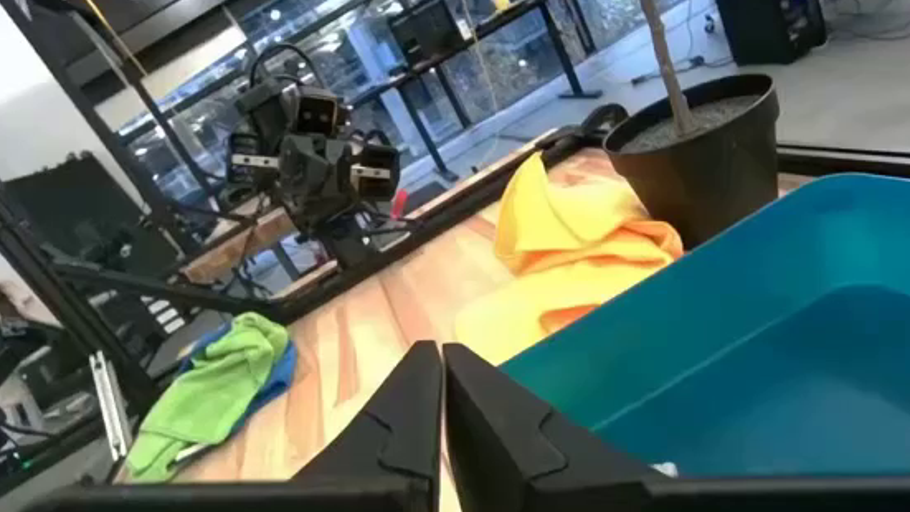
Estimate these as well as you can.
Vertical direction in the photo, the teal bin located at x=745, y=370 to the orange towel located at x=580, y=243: up.
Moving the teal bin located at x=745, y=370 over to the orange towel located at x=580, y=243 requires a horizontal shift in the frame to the left.
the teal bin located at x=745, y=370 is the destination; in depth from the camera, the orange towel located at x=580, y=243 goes closer
